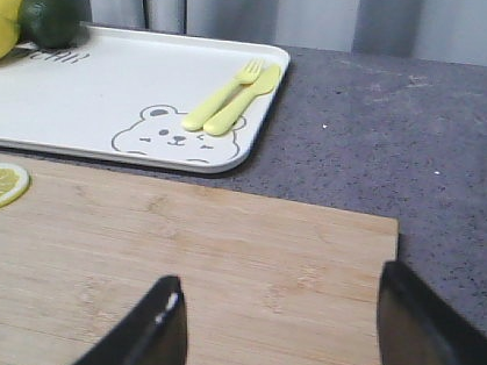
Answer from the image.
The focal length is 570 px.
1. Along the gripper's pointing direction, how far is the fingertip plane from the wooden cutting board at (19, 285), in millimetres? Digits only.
198
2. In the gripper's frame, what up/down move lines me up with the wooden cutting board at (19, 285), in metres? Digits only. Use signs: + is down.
0.124
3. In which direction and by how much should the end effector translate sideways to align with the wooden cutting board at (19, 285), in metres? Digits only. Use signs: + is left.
0.158
